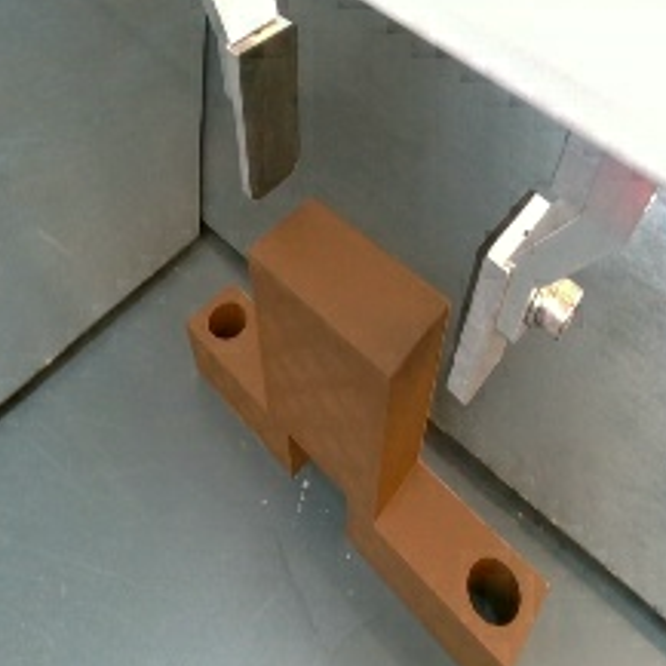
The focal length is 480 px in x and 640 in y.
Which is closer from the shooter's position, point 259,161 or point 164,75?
point 259,161

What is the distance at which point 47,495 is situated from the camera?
0.728 ft

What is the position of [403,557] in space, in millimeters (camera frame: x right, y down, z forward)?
(27, 63, 179)

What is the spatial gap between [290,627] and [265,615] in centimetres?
1.1

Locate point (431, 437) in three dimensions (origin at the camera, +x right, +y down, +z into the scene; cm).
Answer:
(4.9, 4.0, 24.1)

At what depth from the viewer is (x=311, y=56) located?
274 millimetres

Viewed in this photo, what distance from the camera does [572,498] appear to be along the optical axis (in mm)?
206

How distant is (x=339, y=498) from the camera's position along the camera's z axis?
22.4 centimetres

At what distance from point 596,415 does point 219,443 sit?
173 mm

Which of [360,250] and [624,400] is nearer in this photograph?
[360,250]

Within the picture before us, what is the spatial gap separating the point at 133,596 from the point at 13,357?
11.8cm

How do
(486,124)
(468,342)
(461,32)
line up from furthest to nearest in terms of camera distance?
1. (486,124)
2. (468,342)
3. (461,32)

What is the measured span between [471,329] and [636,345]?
11.8cm

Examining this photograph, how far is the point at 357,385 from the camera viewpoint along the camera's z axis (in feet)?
0.481

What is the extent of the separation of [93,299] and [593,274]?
0.833 feet

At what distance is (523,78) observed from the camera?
2.80 inches

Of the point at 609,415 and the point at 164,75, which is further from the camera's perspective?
the point at 164,75

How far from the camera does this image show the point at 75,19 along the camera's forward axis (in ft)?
0.871

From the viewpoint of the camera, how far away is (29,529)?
21.3cm

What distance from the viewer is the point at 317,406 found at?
17.3 cm

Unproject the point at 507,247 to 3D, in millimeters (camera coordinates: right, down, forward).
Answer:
(39, -14, 109)

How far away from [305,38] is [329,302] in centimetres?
17.5

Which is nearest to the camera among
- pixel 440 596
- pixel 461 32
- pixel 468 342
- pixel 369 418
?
pixel 461 32
